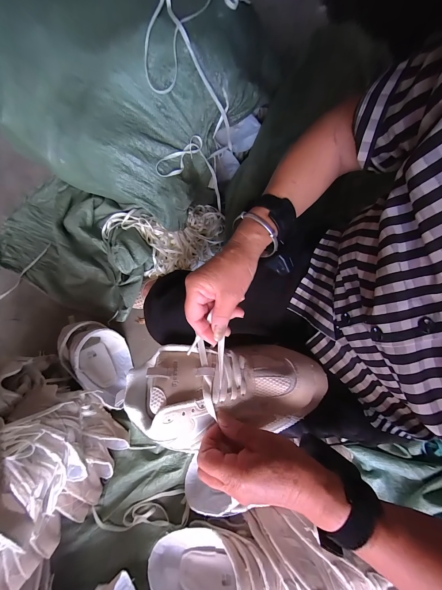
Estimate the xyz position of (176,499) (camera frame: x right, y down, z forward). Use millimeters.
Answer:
(-120, 553, 636)

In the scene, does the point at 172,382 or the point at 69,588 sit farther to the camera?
the point at 69,588

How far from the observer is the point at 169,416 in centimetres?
25.8

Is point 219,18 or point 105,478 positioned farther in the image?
point 105,478

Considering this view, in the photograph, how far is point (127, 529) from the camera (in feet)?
2.023

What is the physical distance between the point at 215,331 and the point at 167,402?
9.5 cm

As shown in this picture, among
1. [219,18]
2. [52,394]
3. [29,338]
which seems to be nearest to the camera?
[52,394]

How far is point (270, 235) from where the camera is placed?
0.898ft

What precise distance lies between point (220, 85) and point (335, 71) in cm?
72.4

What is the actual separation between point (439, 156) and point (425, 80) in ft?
0.230

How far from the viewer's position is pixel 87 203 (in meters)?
0.813

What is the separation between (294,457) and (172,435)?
0.135 meters

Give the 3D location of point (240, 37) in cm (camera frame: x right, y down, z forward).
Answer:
(5.3, -69.3, 63.2)

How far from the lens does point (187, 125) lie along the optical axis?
1.908 ft

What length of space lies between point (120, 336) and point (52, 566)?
0.571 meters

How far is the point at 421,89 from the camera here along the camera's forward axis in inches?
7.51

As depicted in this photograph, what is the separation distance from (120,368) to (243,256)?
0.627m

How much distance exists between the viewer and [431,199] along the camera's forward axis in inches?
7.29

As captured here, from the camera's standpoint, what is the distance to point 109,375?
0.692 meters

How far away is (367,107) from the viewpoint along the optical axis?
23.0cm

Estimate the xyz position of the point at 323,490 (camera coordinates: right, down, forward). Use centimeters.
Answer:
(9.6, 18.4, 22.1)

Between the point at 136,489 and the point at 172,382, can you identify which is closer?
the point at 172,382

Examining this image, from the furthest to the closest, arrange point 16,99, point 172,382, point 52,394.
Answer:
point 16,99 → point 52,394 → point 172,382
